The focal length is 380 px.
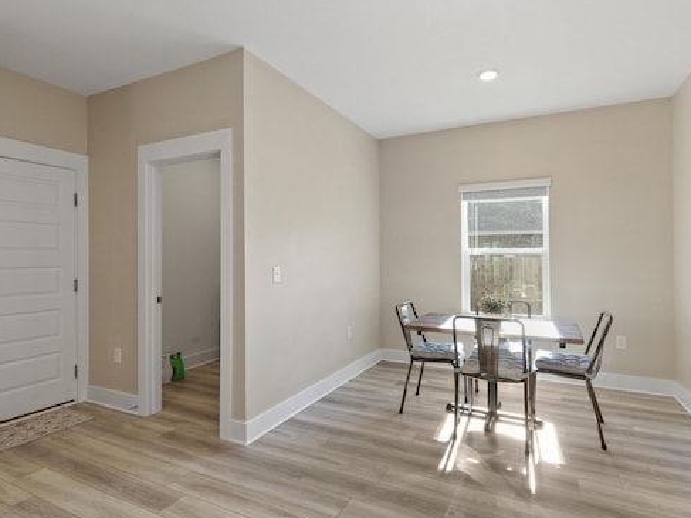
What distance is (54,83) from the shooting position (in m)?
3.22

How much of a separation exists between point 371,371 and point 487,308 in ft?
5.26

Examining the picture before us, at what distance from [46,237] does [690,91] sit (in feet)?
17.5

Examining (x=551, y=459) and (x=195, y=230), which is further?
(x=195, y=230)

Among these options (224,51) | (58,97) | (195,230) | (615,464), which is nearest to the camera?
(615,464)

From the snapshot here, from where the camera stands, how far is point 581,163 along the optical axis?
376cm

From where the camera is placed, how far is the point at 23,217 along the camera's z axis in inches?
121

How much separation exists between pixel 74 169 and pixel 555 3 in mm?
3840

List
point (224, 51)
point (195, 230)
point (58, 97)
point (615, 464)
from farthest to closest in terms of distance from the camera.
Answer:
point (195, 230) → point (58, 97) → point (224, 51) → point (615, 464)

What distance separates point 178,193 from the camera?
4.51 m

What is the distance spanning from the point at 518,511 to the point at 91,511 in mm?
2128

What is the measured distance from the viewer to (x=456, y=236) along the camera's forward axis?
4.37m

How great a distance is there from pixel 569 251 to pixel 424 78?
7.42 feet

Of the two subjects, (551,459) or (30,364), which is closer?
(551,459)

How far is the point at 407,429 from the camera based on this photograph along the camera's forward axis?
2.86 m

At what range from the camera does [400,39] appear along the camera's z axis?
2.53m

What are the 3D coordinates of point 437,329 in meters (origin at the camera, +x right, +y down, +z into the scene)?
(0.75, 0.57, 3.10)

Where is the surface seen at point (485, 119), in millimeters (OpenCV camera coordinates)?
(1517, -1500, 4064)

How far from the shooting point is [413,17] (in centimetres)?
230

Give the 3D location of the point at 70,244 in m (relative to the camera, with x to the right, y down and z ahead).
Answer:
(-2.37, -0.13, 3.39)

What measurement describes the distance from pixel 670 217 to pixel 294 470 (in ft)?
12.6

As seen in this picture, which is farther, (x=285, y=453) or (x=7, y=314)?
(x=7, y=314)

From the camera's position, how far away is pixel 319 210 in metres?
3.59
